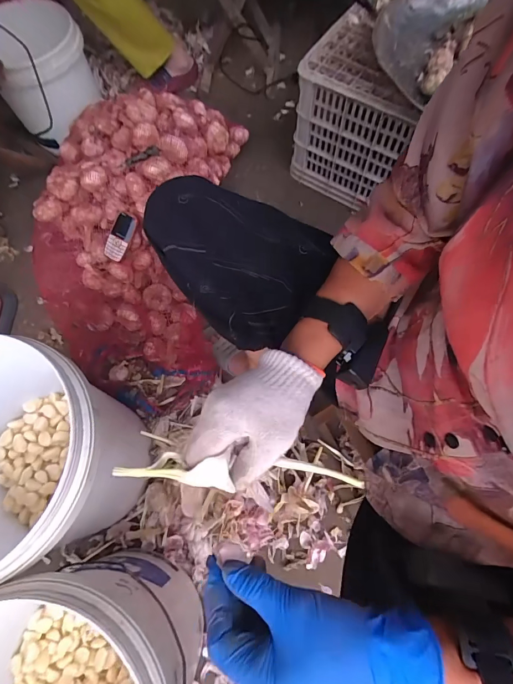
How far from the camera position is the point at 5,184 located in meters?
0.95

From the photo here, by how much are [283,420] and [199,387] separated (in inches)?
20.17

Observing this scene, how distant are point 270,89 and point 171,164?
0.51 metres

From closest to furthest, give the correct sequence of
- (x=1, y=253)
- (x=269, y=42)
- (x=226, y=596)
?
(x=226, y=596) → (x=1, y=253) → (x=269, y=42)

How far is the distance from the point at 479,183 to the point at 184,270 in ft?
1.19

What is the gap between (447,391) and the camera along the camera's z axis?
0.31 m

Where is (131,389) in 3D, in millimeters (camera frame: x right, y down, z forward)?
(-271, 102, 776)

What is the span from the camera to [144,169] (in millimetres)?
750

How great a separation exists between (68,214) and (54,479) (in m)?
0.55

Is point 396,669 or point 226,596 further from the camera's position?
point 226,596

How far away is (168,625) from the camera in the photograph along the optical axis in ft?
1.54

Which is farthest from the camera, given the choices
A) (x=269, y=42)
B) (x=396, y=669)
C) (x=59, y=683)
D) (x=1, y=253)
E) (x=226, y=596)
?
(x=269, y=42)

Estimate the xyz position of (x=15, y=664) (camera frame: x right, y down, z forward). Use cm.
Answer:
(-35.7, 47.7, 53.3)

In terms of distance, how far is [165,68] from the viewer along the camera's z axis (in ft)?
3.18

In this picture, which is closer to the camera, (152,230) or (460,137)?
(460,137)

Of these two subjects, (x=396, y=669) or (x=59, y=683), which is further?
(x=59, y=683)

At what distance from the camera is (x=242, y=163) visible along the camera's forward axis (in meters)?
1.03

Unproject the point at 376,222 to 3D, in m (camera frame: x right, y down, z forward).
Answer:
(0.114, -0.113, 0.340)

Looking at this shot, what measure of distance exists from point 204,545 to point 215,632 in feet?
1.52

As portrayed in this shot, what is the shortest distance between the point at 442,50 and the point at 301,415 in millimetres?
842

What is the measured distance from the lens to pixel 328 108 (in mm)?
774

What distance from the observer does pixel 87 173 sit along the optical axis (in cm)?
74.7

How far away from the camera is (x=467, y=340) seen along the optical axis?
244 millimetres
